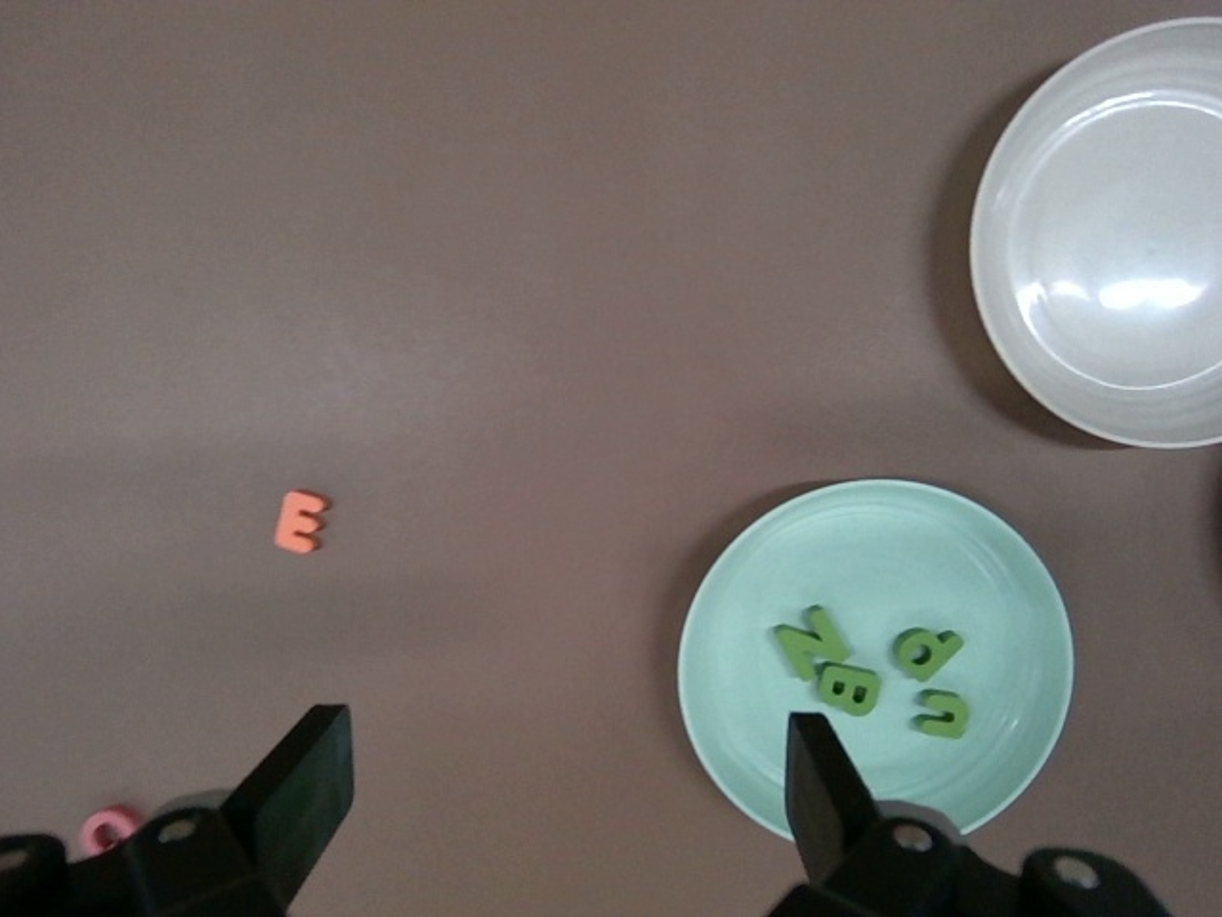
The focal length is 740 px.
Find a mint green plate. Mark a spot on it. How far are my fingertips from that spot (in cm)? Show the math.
Where the fingertips would meet: pixel (570, 746), depth ≈ 16.4 cm
Mint green plate: pixel (898, 554), depth ≈ 38.9 cm
Forward = object depth - fingertip depth = 38.9 - 16.4 = 22.5 cm
Right of the fingertips ≈ 15.9 cm
Down from the fingertips ≈ -1.6 cm
Total distance = √(forward² + right² + down²) = √(22.5² + 15.9² + (-1.6)²) = 27.6 cm
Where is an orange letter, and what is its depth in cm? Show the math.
Pixel: (302, 507)
Edges: (294, 551), (309, 492)
Apparent span = √((309 - 294)² + (551 - 492)²) = 61 px
Physical span ≈ 3.4 cm
Depth = focal length · physical span / apparent span = 740 · 3.4 / 61 = 41.2 cm
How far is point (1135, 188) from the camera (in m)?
0.364
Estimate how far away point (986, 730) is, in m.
0.393
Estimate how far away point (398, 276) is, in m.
0.391
